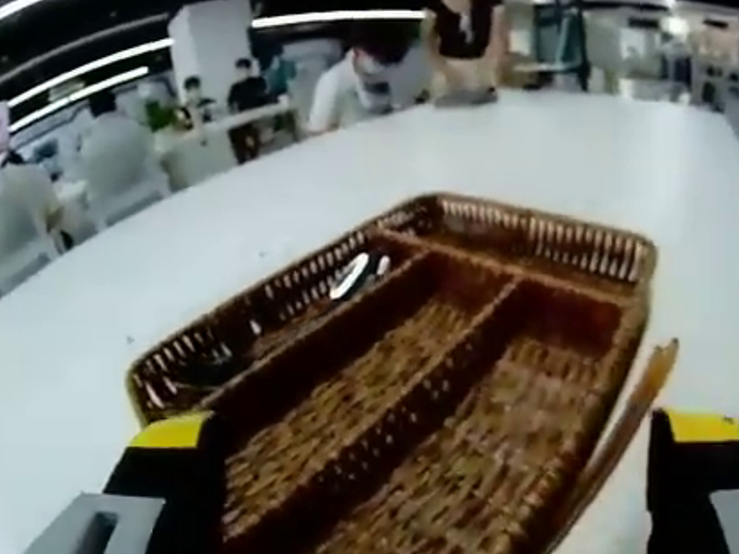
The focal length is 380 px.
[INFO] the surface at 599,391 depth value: 15.0 centimeters
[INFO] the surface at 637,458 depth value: 15.5 centimeters
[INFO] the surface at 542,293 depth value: 24.3 centimeters
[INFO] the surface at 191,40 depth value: 283.8 centimeters
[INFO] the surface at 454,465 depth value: 18.4 centimeters
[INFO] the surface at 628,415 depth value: 17.9 centimeters
